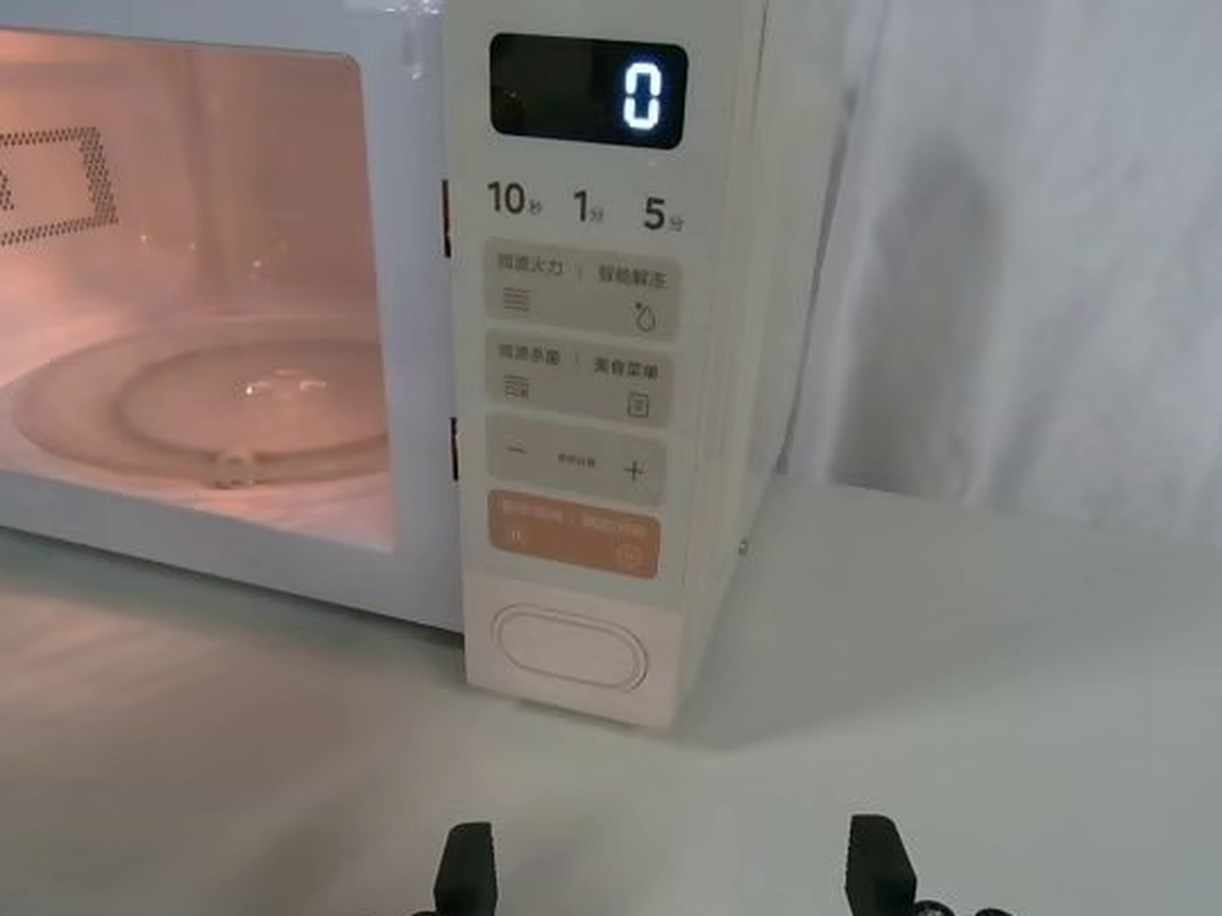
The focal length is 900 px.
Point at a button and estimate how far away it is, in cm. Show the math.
Pixel: (574, 649)
Opposite edges: (493, 631), (646, 662)
Size in pixels = sqrt((646 - 493)^2 + (662 - 631)^2) = 156 px
Actual size ≈ 5.7 cm
Depth = focal length * actual size / size in pixels = 900 * 5.7 / 156 = 32.9 cm
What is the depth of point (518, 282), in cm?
25.7
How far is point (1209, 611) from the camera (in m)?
0.45
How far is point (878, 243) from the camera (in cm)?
54.9
